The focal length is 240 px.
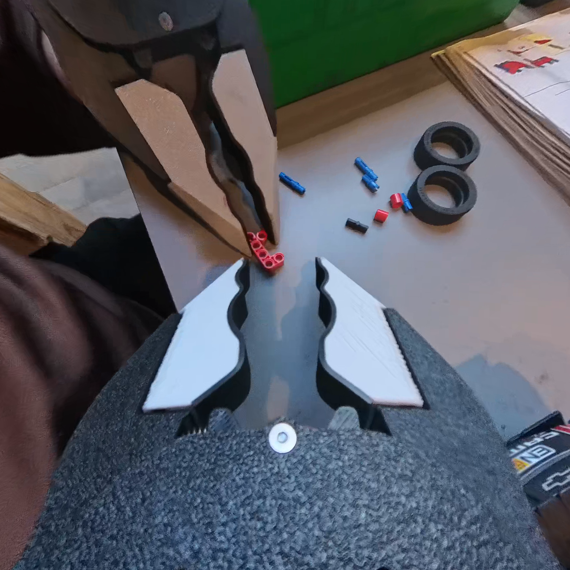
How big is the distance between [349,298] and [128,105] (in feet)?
0.426

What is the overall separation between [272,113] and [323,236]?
0.264 ft

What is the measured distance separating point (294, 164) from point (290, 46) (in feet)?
0.242

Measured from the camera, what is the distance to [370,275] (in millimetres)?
164

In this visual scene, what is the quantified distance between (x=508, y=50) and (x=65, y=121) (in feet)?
1.225

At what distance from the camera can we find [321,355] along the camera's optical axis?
0.252 feet

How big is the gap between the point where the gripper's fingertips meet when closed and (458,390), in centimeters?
10.8

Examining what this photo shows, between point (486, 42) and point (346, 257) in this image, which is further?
point (486, 42)

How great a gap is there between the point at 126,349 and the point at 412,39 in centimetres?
36.2

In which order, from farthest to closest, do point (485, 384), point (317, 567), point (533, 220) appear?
point (533, 220) → point (485, 384) → point (317, 567)

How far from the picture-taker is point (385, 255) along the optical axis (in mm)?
168

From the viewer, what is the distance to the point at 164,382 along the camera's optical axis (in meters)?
0.067

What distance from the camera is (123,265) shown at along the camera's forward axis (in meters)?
0.287

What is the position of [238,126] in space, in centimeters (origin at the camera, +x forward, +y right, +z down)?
(12.8, -2.5, -8.5)

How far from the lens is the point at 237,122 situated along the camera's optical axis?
128 millimetres

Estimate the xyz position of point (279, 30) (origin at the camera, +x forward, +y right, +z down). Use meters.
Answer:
(0.155, -0.003, -0.165)

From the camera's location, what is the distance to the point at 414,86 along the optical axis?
21.6 cm

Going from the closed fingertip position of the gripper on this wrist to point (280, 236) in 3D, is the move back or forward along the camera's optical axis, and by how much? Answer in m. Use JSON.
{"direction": "forward", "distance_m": 0.021}

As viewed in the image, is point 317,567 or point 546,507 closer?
point 317,567

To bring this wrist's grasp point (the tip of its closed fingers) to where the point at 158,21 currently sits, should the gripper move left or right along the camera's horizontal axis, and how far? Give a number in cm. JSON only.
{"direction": "left", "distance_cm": 5.3}

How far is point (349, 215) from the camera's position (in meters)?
0.178

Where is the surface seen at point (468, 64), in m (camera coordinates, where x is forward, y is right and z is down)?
(0.203, 0.156, -0.187)

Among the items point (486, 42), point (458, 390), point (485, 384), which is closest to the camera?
point (458, 390)

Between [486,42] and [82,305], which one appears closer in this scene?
[82,305]

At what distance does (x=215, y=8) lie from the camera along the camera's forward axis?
10.8cm

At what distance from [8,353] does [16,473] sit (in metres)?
0.061

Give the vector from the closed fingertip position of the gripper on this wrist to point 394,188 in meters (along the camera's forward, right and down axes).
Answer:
(0.031, 0.085, -0.060)
